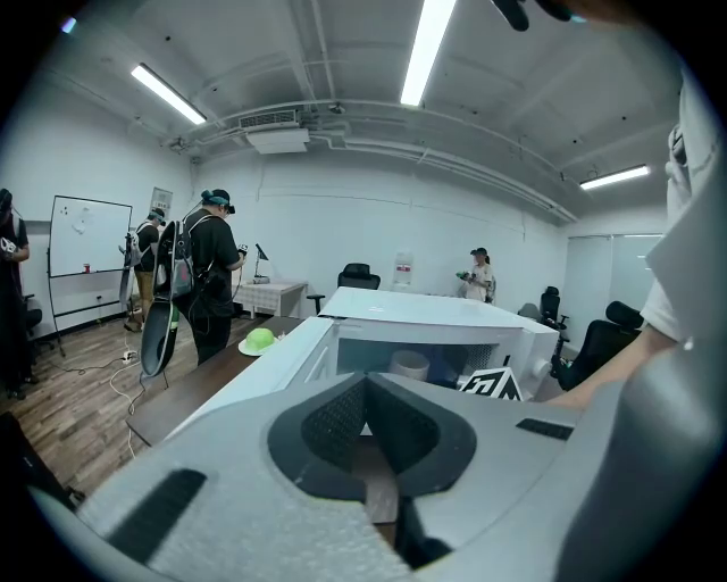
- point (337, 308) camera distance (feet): 0.9
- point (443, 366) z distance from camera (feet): 1.4
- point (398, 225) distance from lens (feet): 8.4
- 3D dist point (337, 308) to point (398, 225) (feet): 8.5
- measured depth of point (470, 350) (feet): 1.1
